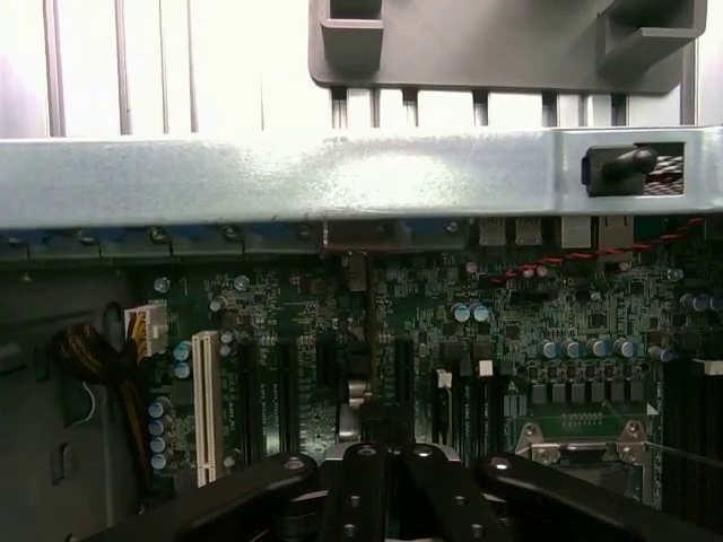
Which sits further from the lens, the surface at [368, 499] or the surface at [511, 420]? Answer in a sentence. -> The surface at [511, 420] is deeper.
Please report the distance between the lens and the surface at [659, 228]. A rough figure will do. Tell me briefly. -> Around 23 cm.
Do you think the surface at [25, 513] or the surface at [196, 105] is closer to the camera? Tell me briefly. -> Should be the surface at [25, 513].
the surface at [193, 320] further than 34 cm from cam -> no
Is the surface at [402, 359] less than 50 cm from the camera? -> yes
